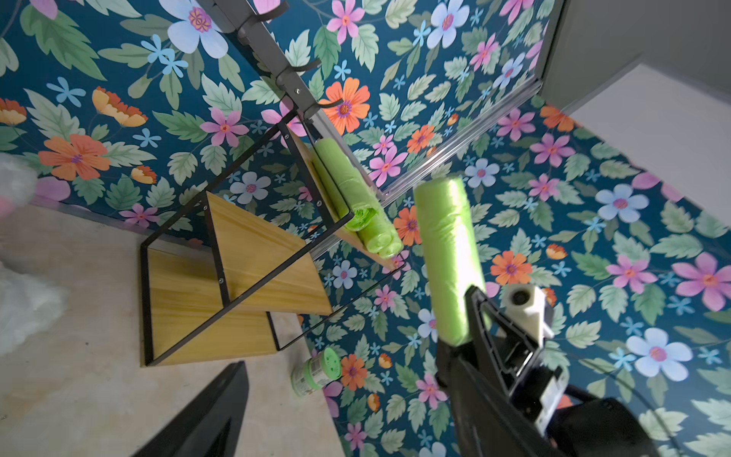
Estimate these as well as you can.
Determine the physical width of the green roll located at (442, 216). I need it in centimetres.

4.4

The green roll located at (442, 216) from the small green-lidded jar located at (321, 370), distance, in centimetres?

50.7

